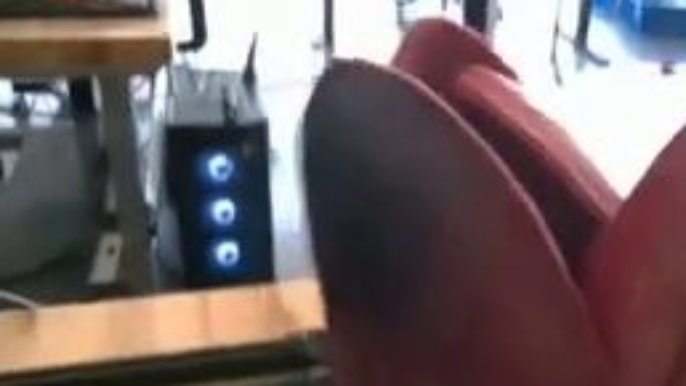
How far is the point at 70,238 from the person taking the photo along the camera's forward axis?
2160 mm

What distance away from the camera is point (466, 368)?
0.073 metres

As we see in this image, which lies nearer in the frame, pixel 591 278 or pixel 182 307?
pixel 591 278

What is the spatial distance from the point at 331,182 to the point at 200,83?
2382mm

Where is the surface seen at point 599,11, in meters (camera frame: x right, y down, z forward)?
(1.392, -0.980, 4.660)

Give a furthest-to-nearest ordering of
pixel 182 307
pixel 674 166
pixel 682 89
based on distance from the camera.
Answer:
pixel 682 89 > pixel 182 307 > pixel 674 166

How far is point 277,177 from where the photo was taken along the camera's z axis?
3115mm

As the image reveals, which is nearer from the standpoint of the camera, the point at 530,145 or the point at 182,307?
the point at 530,145

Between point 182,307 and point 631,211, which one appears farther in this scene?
point 182,307

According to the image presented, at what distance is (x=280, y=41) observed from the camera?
13.850 feet

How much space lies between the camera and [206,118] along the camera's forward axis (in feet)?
7.161

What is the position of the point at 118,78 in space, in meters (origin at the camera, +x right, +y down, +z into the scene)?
(-0.359, -0.183, 1.547)

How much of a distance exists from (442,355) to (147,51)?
150.2 cm

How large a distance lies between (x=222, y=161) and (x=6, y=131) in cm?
90.8

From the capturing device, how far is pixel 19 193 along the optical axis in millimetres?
2444

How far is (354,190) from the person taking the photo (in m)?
0.075

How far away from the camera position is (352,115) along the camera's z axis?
7.6cm

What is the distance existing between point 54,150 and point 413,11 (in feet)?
7.800

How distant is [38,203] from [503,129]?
240.3cm

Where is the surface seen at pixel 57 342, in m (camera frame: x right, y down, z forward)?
(-0.216, 0.117, 0.708)

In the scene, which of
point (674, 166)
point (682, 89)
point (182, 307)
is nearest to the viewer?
point (674, 166)

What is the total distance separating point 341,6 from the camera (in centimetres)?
450.7
